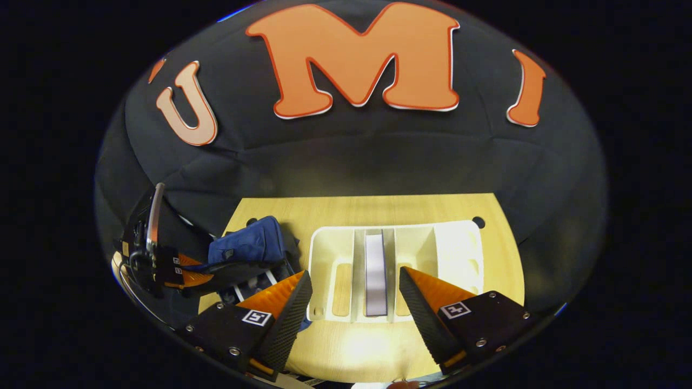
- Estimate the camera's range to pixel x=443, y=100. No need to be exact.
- 10 inches
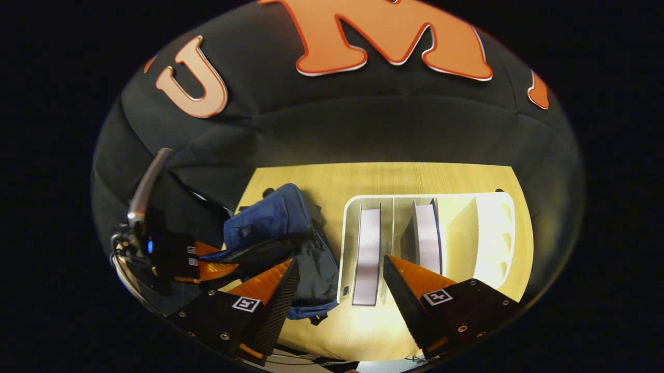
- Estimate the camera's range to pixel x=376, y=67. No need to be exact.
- 8 inches
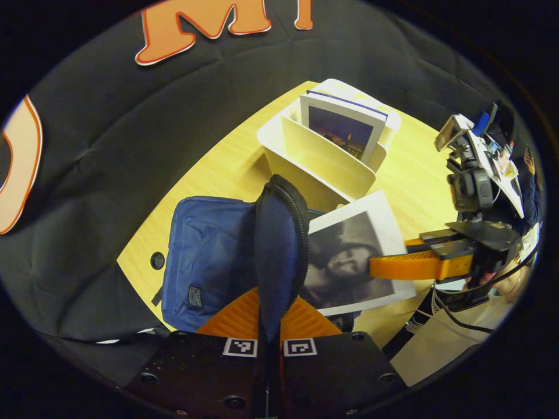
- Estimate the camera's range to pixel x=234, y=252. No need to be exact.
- 13 inches
